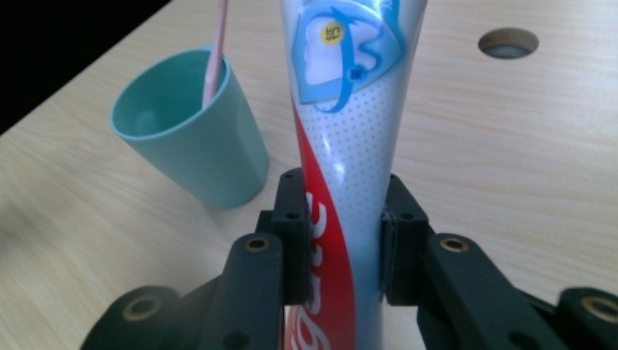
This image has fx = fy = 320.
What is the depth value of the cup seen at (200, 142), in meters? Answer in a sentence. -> Along the camera's viewing axis, the cup seen at (200, 142) is 0.195 m out.
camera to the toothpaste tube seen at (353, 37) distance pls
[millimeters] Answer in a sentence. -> The estimated depth of the toothpaste tube seen at (353, 37) from the camera is 68 mm.
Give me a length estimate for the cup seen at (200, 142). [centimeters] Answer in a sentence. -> Along its longest axis, the cup seen at (200, 142) measures 12.0 cm.
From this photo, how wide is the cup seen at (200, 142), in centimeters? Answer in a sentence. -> Width-wise, the cup seen at (200, 142) comes in at 7.7 cm.
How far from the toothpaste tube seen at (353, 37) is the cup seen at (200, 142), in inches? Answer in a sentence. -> The actual distance between the cup seen at (200, 142) and the toothpaste tube seen at (353, 37) is close to 5.9 in.
